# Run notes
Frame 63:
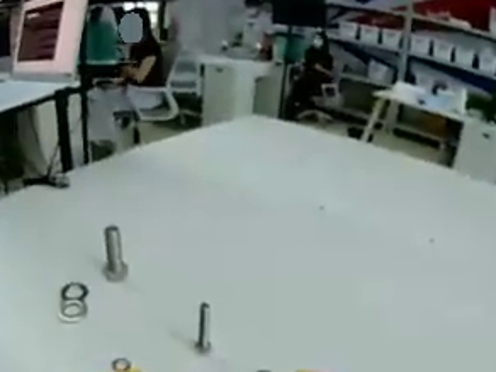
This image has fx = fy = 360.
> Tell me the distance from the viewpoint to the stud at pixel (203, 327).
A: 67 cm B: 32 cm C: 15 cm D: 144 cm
B
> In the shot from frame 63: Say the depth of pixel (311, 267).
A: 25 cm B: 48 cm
B
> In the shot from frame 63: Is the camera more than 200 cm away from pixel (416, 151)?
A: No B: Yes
B
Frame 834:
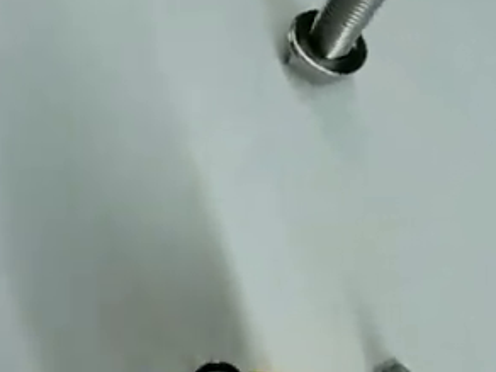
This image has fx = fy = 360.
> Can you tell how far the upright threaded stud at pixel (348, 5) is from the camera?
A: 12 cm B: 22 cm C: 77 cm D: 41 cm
A
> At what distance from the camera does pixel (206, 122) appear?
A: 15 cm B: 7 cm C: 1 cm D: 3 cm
A
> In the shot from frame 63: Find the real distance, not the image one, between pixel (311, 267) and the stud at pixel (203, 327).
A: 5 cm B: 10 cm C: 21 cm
C
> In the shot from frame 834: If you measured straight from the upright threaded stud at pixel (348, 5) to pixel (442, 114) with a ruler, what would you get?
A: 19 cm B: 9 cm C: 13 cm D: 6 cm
B
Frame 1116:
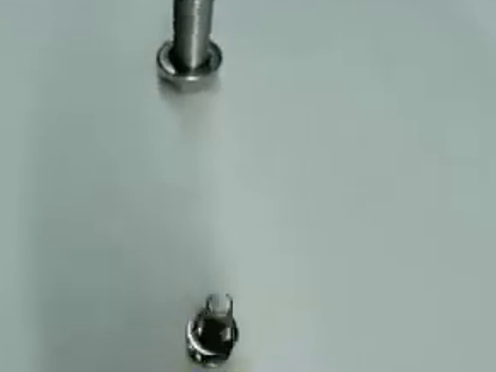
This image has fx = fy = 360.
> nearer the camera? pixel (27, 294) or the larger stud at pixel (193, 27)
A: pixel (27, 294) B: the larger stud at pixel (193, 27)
A
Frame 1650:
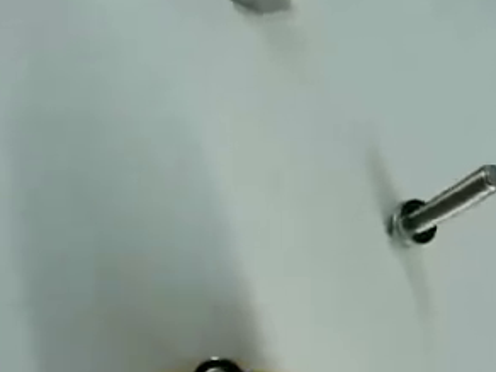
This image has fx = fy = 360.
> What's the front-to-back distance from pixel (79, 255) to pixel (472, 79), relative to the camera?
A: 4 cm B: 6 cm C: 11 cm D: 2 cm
B
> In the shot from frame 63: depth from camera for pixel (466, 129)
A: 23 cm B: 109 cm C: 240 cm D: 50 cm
C
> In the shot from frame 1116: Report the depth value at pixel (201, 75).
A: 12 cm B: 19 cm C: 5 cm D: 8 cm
B
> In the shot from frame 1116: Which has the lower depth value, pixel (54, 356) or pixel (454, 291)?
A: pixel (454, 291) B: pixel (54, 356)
B
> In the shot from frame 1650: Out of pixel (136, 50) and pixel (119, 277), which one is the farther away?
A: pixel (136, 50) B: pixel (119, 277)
A
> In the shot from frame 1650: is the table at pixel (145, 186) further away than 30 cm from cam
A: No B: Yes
A
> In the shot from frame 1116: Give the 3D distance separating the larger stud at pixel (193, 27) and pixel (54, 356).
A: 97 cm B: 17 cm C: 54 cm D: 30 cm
B
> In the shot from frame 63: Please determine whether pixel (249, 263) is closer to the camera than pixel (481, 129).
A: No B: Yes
B
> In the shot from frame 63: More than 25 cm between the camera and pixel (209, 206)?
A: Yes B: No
A
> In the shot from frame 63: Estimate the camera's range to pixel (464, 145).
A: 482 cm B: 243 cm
B
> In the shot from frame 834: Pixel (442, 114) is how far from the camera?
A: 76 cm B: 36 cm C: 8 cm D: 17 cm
D
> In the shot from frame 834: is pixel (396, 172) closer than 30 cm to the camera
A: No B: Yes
B
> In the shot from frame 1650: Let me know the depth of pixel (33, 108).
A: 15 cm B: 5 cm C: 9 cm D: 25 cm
A
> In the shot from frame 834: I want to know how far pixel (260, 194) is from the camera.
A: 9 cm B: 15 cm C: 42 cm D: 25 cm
B
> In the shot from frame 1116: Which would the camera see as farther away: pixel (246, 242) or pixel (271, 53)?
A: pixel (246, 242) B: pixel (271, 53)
B
